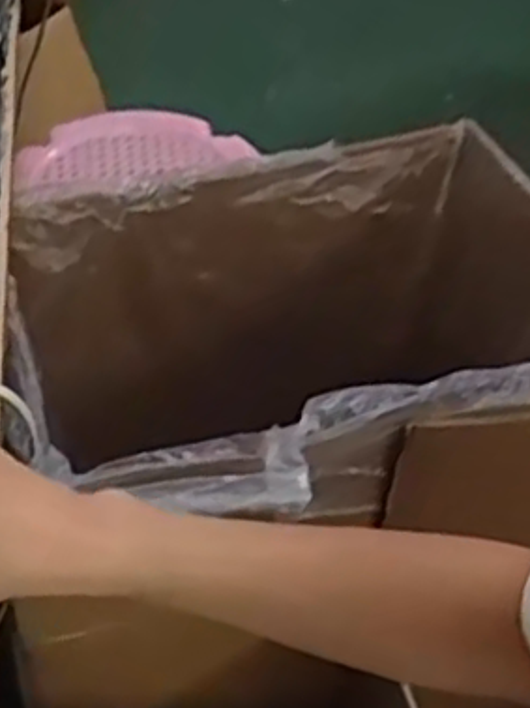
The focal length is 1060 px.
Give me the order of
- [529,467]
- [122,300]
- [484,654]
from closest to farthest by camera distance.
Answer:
1. [484,654]
2. [529,467]
3. [122,300]

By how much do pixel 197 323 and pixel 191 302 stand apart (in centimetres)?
2.6

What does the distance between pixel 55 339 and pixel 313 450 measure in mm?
353

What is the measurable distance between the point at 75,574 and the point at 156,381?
2.117 ft

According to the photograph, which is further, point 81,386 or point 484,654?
point 81,386

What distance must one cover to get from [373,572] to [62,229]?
0.572 meters

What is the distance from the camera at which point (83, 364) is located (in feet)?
3.443

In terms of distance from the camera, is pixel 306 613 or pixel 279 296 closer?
pixel 306 613

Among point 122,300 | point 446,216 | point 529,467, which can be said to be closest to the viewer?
point 529,467

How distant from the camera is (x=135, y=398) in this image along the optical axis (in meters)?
1.090

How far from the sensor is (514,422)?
2.660 ft

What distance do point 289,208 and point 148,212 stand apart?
0.470ft

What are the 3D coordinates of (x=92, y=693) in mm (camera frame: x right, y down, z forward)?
(-155, 308, 921)

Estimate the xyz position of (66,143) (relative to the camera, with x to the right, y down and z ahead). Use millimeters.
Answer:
(-228, -237, 1250)

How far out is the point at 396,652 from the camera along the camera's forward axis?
1.520 ft

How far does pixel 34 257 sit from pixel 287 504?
37.8 cm

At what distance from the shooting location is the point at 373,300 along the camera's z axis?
1129 millimetres

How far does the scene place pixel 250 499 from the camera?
0.715 metres

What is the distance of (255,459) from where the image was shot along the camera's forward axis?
0.731m

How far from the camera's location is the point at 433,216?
44.05 inches

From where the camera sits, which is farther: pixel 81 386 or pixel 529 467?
pixel 81 386

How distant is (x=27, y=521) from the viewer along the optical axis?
455 millimetres

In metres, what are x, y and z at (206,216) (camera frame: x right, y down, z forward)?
(-0.054, -0.121, 0.994)
